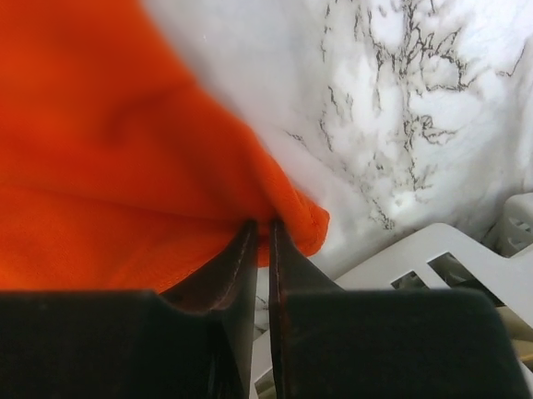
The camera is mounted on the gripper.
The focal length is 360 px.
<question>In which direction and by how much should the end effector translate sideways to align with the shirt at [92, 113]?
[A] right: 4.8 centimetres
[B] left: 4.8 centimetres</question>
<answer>[B] left: 4.8 centimetres</answer>
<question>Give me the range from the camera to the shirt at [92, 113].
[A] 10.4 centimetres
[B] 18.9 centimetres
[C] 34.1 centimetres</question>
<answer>[A] 10.4 centimetres</answer>
